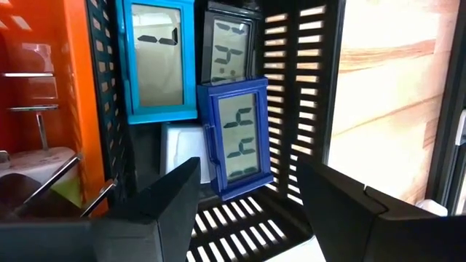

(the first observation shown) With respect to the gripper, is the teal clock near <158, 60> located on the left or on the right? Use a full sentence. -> The lateral correction needed for the teal clock near <158, 60> is to the left.
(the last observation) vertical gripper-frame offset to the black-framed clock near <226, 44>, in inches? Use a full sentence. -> In the wrist camera image, the vertical offset of the black-framed clock near <226, 44> from the gripper's pointing line is 2 inches up.
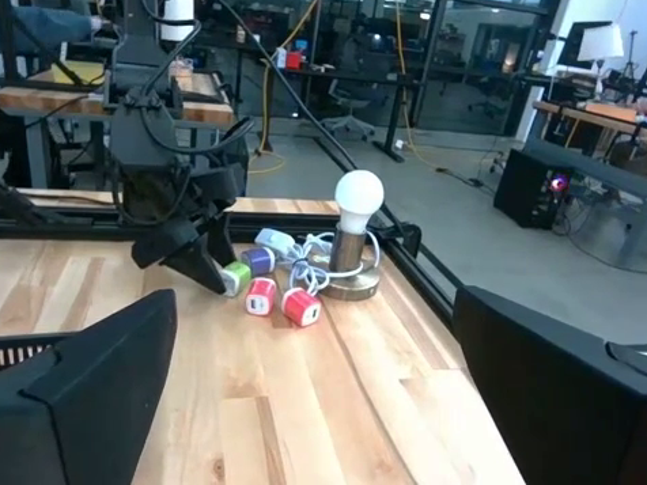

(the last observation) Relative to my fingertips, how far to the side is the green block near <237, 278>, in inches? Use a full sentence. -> Measured left/right from the fingertips, the green block near <237, 278> sits 3 inches left.
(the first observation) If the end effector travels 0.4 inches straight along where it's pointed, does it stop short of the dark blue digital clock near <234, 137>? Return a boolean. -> True
